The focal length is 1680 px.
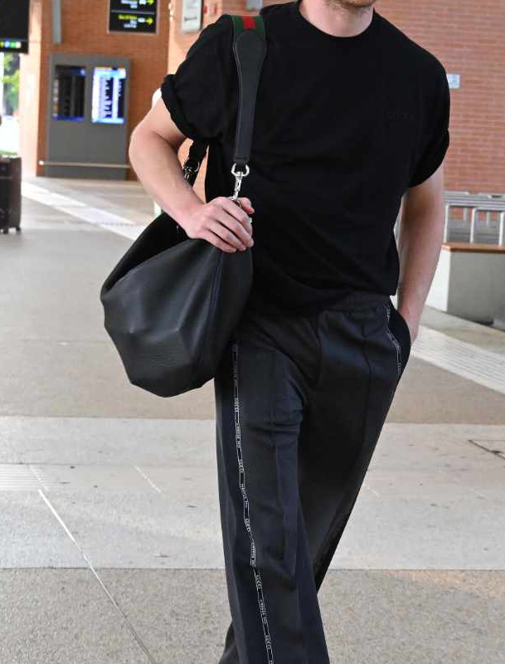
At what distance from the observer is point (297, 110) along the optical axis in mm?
3453

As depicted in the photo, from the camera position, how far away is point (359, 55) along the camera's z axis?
11.5 ft

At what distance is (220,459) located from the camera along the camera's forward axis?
3560 mm

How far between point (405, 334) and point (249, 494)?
53 centimetres

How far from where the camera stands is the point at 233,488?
3510 mm

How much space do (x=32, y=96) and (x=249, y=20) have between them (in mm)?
36947

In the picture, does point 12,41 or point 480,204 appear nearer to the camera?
point 480,204

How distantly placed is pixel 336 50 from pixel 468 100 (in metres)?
19.3

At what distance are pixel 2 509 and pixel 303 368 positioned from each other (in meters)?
3.12

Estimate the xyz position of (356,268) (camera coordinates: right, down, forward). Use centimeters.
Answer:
(22, -13, 353)

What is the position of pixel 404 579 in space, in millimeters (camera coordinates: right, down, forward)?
(505, 823, 5591)

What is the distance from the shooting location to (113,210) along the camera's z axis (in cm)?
2652

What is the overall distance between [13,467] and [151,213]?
19598 millimetres

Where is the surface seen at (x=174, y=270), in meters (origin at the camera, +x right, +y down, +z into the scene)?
(-0.16, -0.13, 3.43)

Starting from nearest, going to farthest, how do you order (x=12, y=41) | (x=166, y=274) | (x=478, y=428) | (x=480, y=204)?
(x=166, y=274) → (x=478, y=428) → (x=480, y=204) → (x=12, y=41)

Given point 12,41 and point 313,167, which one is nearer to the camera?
point 313,167

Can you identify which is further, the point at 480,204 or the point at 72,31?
the point at 72,31

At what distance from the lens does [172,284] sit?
3.43 meters

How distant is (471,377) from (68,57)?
28.4 meters

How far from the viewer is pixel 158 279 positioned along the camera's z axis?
11.3 ft

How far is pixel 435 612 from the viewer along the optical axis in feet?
17.1

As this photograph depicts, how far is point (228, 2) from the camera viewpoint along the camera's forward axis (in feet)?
71.3

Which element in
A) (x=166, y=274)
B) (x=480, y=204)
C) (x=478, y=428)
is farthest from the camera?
(x=480, y=204)
